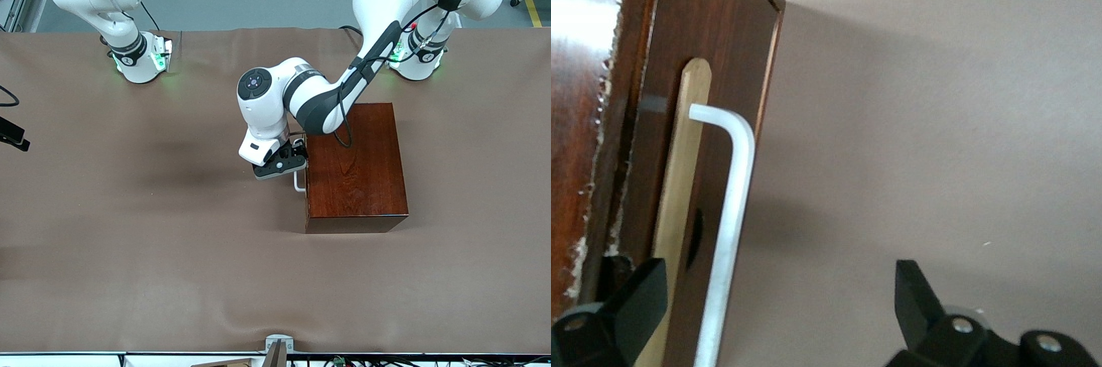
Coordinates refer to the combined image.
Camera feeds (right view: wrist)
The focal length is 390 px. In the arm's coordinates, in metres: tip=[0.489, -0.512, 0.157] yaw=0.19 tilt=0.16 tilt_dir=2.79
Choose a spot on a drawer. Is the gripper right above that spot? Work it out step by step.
Drawer: at (678, 188)
Where the gripper would land: (820, 205)
Gap right in the picture ≈ -0.049 m
Gap up in the picture ≈ 0.037 m
Picture right, in the arm's axes = (cos(yaw), sin(yaw)) = (cos(0.19), sin(0.19)) = (0.982, 0.189)
Picture up, in the arm's axes = (-sin(yaw), cos(yaw)) = (-0.189, 0.982)
Move = gap right × picture right + gap up × picture up = -0.049 × (0.982, 0.189) + 0.037 × (-0.189, 0.982) = (-0.055, 0.027) m
New position = tip + move = (0.489, -0.512) + (-0.055, 0.027) = (0.434, -0.485) m
Distance to move = √((-0.055)² + 0.027²) = 0.061 m
Lined up (within 0.02 m)? 0.061 ≥ 0.02, so no
